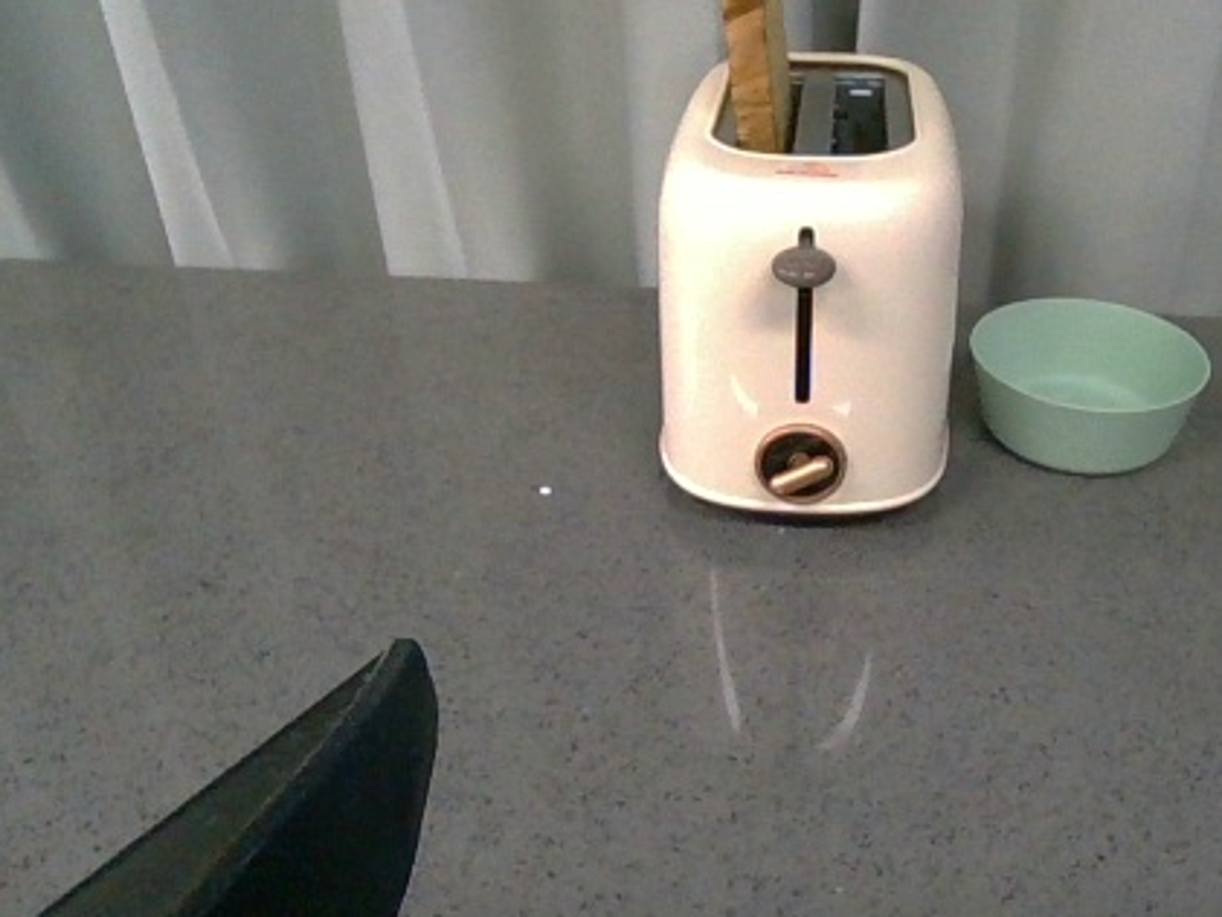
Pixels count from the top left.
Could you tell me the width of the toaster at (805, 282), in cm? A rough figure will do. -> 12
Depth reading at the toaster at (805, 282), in cm? A rough figure will do. -> 45
Work out how far the green bowl at (1110, 416) is from the camera's viewpoint. I need it in cm. A rough figure will do. -> 54
